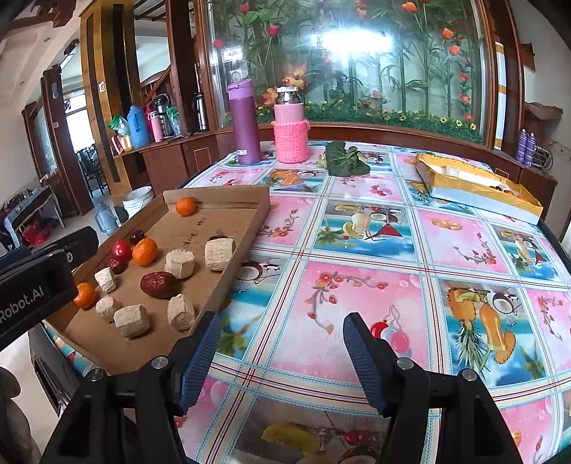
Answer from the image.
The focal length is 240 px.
1. Which of the desk at pixel (361, 296) or the yellow box at pixel (476, 190) is the shorter distance from the camera? Return JSON.
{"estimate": "desk"}
2. Which of point (371, 226) or point (348, 367) is the shorter distance from the camera? Return JSON.
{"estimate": "point (348, 367)"}
3. Which of point (234, 203) or point (282, 444) is the shorter distance from the camera? Return JSON.
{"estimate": "point (282, 444)"}
4. Which of point (248, 451) or point (466, 362) is the shorter distance from the camera? Return JSON.
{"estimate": "point (248, 451)"}
5. How much distance separates the camera from point (207, 92)? Answer in mm. Return JSON.
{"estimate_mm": 1315}
6. Determine the distance from the desk at pixel (361, 296) to point (371, 226). Answer in mm. Return JSON.
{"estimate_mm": 125}
